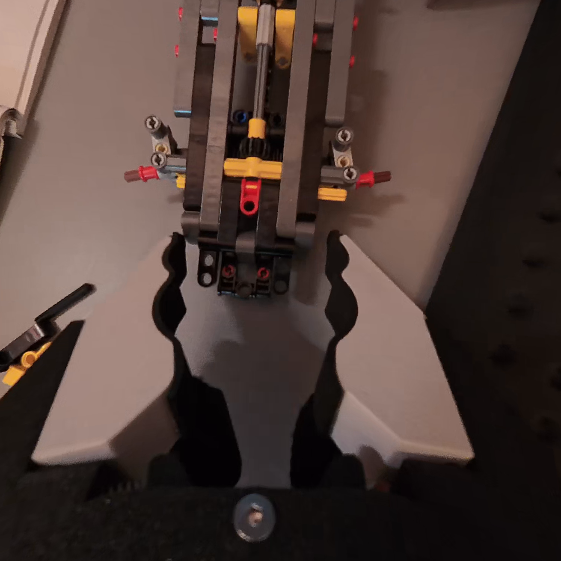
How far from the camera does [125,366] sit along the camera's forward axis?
76mm

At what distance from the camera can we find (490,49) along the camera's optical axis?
186mm

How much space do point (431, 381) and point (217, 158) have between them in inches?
4.31

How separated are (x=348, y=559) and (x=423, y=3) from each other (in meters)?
0.245

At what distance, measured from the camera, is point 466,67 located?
0.185 meters

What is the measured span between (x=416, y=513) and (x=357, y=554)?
0.036 feet

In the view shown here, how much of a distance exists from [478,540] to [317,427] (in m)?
0.107

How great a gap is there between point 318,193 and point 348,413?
0.300ft

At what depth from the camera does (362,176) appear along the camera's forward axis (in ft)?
0.496

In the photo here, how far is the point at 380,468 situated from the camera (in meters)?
0.067

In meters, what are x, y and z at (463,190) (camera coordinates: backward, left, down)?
(-0.176, -0.089, -0.044)

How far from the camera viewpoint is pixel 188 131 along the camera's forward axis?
0.179 meters

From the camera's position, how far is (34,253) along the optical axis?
171 mm

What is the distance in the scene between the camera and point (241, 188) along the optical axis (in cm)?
13.8

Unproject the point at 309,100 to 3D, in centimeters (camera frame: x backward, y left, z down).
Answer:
(-14.0, -1.1, -7.3)

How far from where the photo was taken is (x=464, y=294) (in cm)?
15.2

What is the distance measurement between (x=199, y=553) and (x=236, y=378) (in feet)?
0.387

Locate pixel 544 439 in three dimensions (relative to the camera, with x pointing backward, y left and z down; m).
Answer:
(-0.139, -0.100, 0.061)
